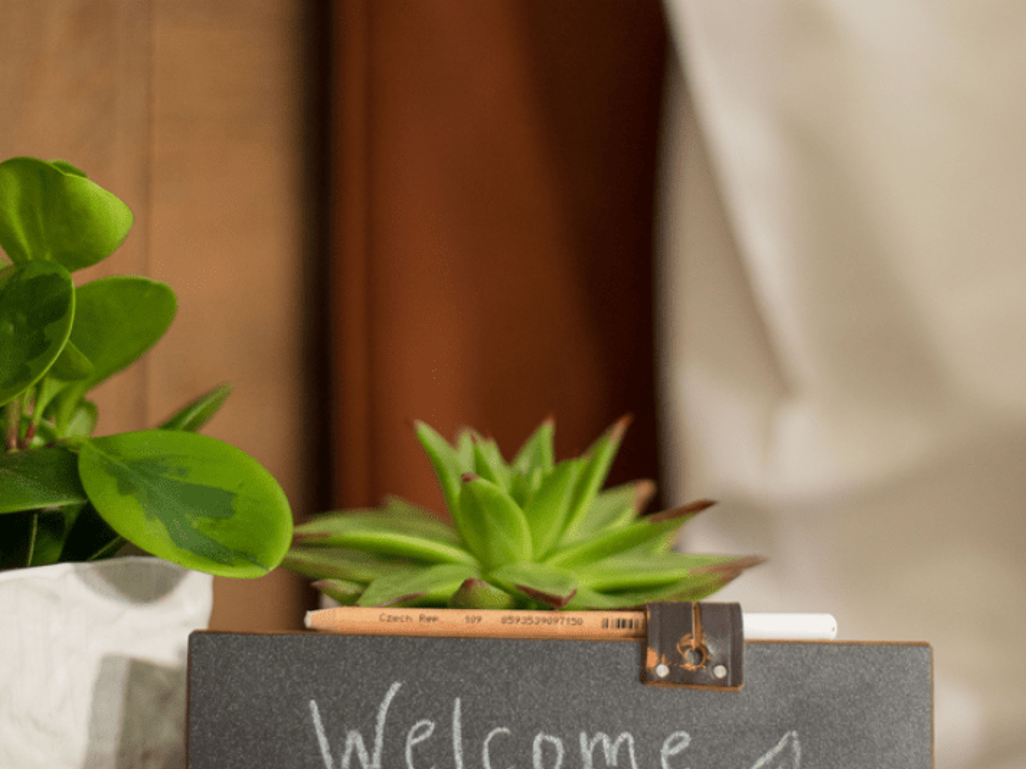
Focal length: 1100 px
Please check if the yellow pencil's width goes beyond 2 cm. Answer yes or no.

No.

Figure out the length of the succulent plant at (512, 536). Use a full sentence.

Based on the photo, the length of the succulent plant at (512, 536) is estimated at 17.1 cm.

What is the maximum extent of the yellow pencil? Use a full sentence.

End to end, the yellow pencil spans about 16.7 cm.

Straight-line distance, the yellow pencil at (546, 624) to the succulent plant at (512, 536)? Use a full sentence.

The segment joining the yellow pencil at (546, 624) and the succulent plant at (512, 536) has a length of 5.4 cm.

